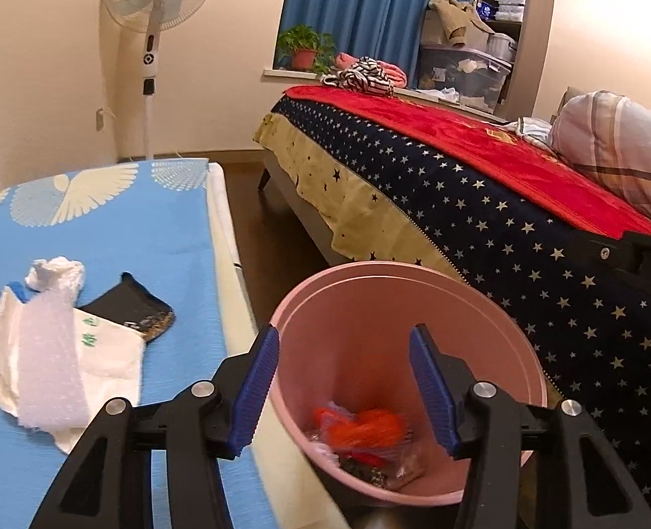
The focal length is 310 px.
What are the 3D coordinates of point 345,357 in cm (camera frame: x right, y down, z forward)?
(2.4, 12.0, 38.4)

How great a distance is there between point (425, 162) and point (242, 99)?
129.9cm

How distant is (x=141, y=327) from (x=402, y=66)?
2600 millimetres

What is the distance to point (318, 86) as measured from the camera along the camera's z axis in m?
0.910

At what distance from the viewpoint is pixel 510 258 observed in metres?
0.271

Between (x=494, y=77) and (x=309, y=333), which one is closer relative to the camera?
(x=309, y=333)

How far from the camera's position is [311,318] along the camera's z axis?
0.304 meters

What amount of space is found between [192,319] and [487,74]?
245.6 centimetres

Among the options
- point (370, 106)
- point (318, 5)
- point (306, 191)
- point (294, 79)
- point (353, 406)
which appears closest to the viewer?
point (353, 406)

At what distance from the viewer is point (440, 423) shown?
72 mm

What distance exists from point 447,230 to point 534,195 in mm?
116

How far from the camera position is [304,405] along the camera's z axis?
360mm

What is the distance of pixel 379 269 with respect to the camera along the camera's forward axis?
333mm

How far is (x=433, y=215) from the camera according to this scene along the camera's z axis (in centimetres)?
36.0

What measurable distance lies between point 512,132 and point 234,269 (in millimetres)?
1437

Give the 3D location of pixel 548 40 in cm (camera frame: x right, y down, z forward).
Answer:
(189.6, -193.1, 159.9)

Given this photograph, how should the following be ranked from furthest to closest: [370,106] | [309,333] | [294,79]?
[294,79], [370,106], [309,333]

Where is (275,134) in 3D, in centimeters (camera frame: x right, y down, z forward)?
(-17.4, -44.0, 97.6)

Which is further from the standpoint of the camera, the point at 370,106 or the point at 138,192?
the point at 370,106

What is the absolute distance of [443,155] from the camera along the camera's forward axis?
357 mm

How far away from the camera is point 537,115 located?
2036 mm

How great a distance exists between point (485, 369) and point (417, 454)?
0.169 metres

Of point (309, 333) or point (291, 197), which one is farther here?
point (291, 197)
